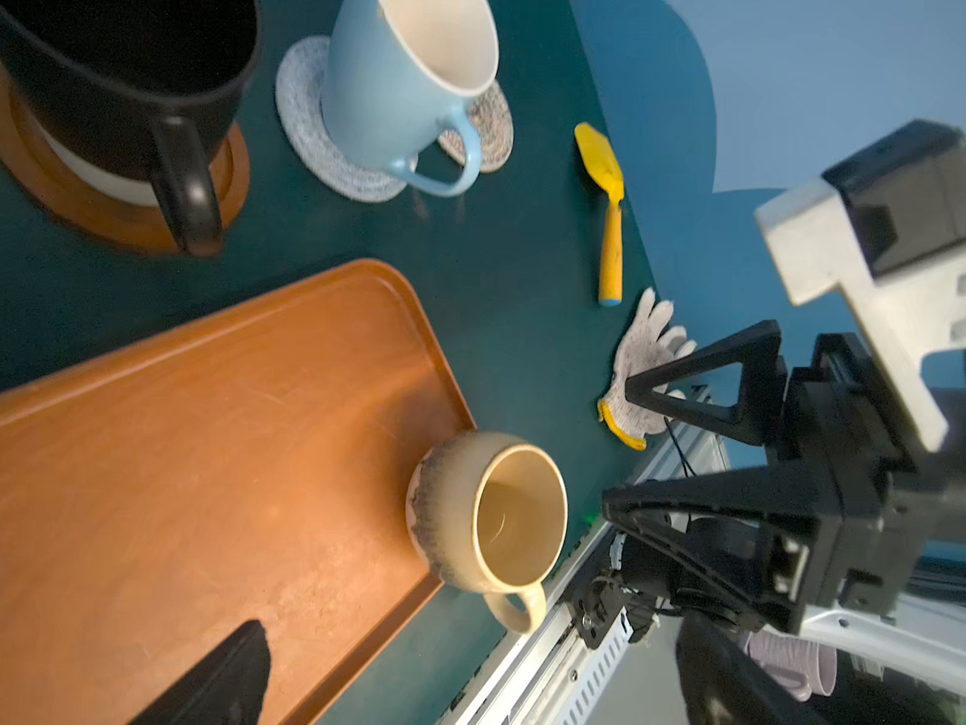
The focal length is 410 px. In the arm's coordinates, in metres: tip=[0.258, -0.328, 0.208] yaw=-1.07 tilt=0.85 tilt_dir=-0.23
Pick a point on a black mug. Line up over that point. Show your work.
Black mug: at (192, 43)
Going straight down, the gripper lands at: (273, 524)
Error right in the image ≈ -0.059 m
Error up in the image ≈ 0.221 m
Image right, in the arm's axes = (cos(yaw), sin(yaw)) = (cos(-1.07), sin(-1.07)) = (0.480, -0.877)
Image up, in the arm's axes = (-sin(yaw), cos(yaw)) = (0.877, 0.480)
Move = error right × image right + error up × image up = -0.059 × (0.480, -0.877) + 0.221 × (0.877, 0.480) = (0.165, 0.158) m
Target = tip + move = (0.258, -0.328) + (0.165, 0.158) = (0.423, -0.170) m
Distance to move = √(0.165² + 0.158²) = 0.228 m
Lined up before the move (within 0.02 m)? 0.228 ≥ 0.02, so no
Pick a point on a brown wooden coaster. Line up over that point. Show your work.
Brown wooden coaster: at (111, 220)
Going straight down, the gripper lands at: (273, 524)
Error right in the image ≈ -0.084 m
Error up in the image ≈ 0.148 m
Image right, in the arm's axes = (cos(yaw), sin(yaw)) = (cos(-1.07), sin(-1.07)) = (0.480, -0.877)
Image up, in the arm's axes = (-sin(yaw), cos(yaw)) = (0.877, 0.480)
Move = error right × image right + error up × image up = -0.084 × (0.480, -0.877) + 0.148 × (0.877, 0.480) = (0.089, 0.145) m
Target = tip + move = (0.258, -0.328) + (0.089, 0.145) = (0.347, -0.183) m
Distance to move = √(0.089² + 0.145²) = 0.170 m
Lined up before the move (within 0.02 m)? 0.170 ≥ 0.02, so no
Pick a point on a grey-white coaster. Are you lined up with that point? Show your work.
Grey-white coaster: at (365, 185)
Going straight down, the gripper lands at: (273, 524)
Error right in the image ≈ 0.046 m
Error up in the image ≈ 0.217 m
Image right, in the arm's axes = (cos(yaw), sin(yaw)) = (cos(-1.07), sin(-1.07)) = (0.480, -0.877)
Image up, in the arm's axes = (-sin(yaw), cos(yaw)) = (0.877, 0.480)
Move = error right × image right + error up × image up = 0.046 × (0.480, -0.877) + 0.217 × (0.877, 0.480) = (0.212, 0.064) m
Target = tip + move = (0.258, -0.328) + (0.212, 0.064) = (0.470, -0.264) m
Distance to move = √(0.212² + 0.064²) = 0.221 m
Lined up (within 0.02 m)? 0.221 ≥ 0.02, so no
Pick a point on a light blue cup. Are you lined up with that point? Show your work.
Light blue cup: at (389, 71)
Going straight down, the gripper lands at: (273, 524)
Error right in the image ≈ 0.023 m
Error up in the image ≈ 0.222 m
Image right, in the arm's axes = (cos(yaw), sin(yaw)) = (cos(-1.07), sin(-1.07)) = (0.480, -0.877)
Image up, in the arm's axes = (-sin(yaw), cos(yaw)) = (0.877, 0.480)
Move = error right × image right + error up × image up = 0.023 × (0.480, -0.877) + 0.222 × (0.877, 0.480) = (0.206, 0.086) m
Target = tip + move = (0.258, -0.328) + (0.206, 0.086) = (0.464, -0.242) m
Distance to move = √(0.206² + 0.086²) = 0.223 m
Lined up (within 0.02 m)? 0.223 ≥ 0.02, so no
